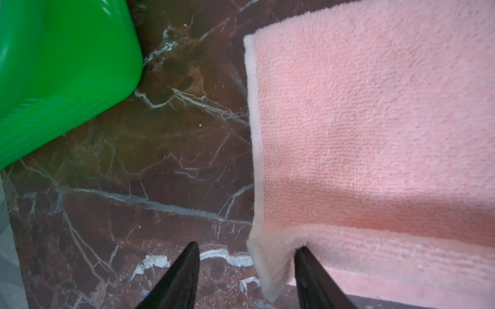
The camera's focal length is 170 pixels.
(1) Would shoving the green basket located at (71,57) rightward bring it closer to the middle of the picture?
(A) no (B) yes
Solution: B
(2) Panning which way, right or left, would bring the green basket located at (71,57) through the centre of the view before it exits?
(A) right (B) left
Solution: B
(3) Would turning the camera to the right make the pink towel located at (372,77) drift toward the edge of the frame?
(A) yes (B) no
Solution: B
